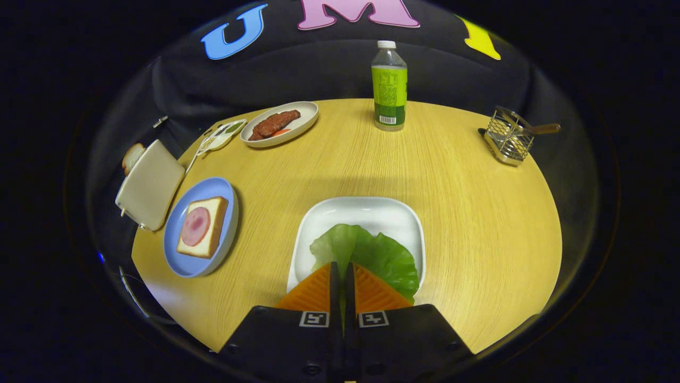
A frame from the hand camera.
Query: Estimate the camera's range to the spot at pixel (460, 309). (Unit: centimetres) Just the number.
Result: 11.8
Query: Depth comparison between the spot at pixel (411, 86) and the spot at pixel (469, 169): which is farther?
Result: spot at pixel (411, 86)
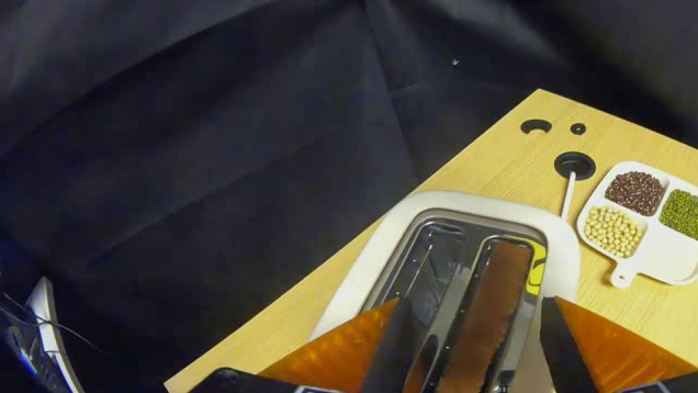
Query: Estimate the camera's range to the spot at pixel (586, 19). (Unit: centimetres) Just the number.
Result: 38.0
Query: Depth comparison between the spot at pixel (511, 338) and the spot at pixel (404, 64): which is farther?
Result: spot at pixel (404, 64)
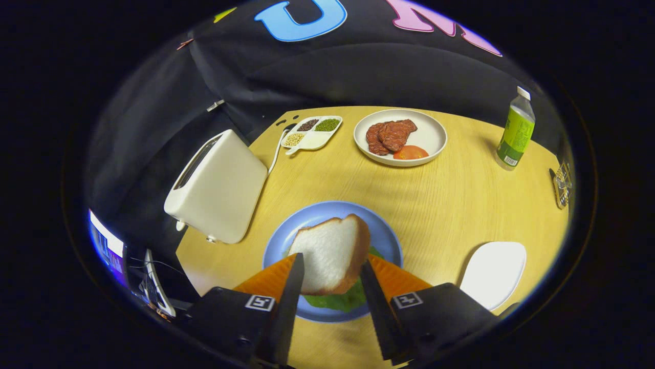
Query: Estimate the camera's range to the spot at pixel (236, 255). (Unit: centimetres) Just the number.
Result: 27.6
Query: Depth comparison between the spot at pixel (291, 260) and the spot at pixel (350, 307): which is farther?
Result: spot at pixel (350, 307)
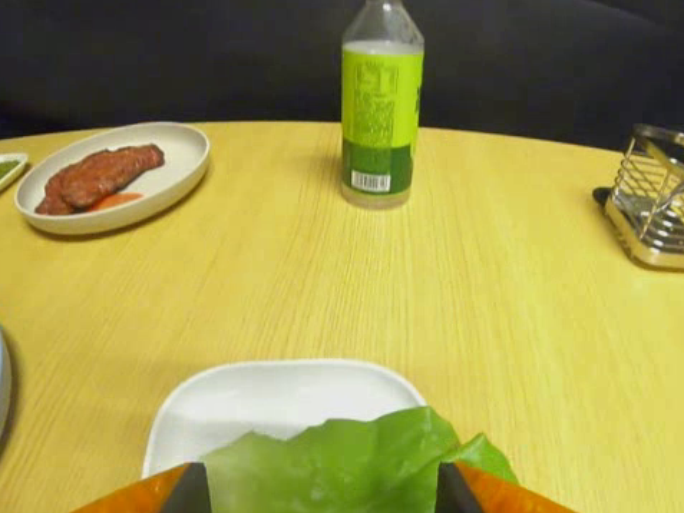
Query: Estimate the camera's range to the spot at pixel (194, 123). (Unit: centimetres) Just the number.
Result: 60.2
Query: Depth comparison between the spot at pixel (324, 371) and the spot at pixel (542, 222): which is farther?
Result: spot at pixel (542, 222)
